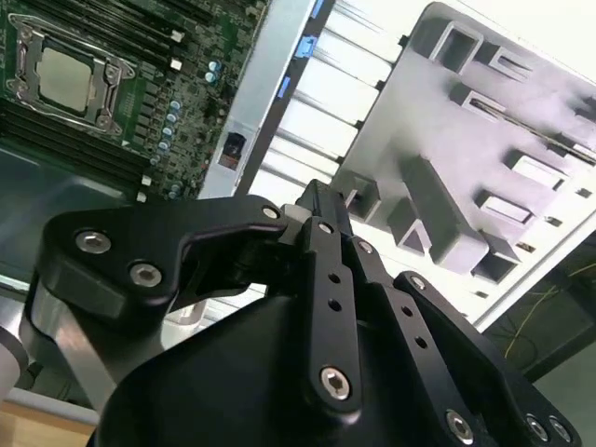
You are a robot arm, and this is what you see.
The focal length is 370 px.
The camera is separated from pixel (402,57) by 312 mm.
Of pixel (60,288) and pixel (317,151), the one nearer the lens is pixel (60,288).
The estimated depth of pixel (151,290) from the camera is 71 mm.
